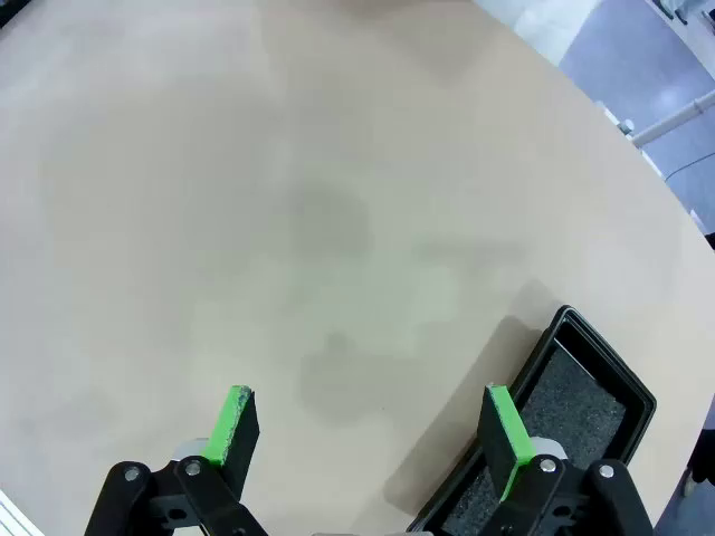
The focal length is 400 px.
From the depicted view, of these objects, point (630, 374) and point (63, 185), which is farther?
point (630, 374)

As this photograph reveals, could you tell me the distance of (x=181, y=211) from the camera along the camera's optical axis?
0.804ft

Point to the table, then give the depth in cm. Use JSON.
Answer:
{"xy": [335, 201], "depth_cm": 26.3}

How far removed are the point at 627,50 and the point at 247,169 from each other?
2.341m

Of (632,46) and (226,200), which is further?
(632,46)

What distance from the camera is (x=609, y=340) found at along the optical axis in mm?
284

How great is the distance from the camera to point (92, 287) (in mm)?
227

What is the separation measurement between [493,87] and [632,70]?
2.051 m

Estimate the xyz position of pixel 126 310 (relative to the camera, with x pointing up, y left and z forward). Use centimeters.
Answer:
(-2.3, 15.1, 23.0)

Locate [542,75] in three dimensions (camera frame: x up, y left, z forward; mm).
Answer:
(187, -171, 315)

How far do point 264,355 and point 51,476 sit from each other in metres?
0.190

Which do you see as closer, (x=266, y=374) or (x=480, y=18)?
(x=266, y=374)

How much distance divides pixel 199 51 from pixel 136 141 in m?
0.088

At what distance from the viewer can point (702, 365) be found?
0.303 metres

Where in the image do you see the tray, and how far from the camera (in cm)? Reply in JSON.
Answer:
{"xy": [612, 361], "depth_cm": 25.6}

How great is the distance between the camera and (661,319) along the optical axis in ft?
0.978

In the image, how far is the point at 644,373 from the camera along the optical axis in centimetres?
28.7

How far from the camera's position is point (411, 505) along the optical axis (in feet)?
0.788

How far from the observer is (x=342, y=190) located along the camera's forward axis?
0.265 metres
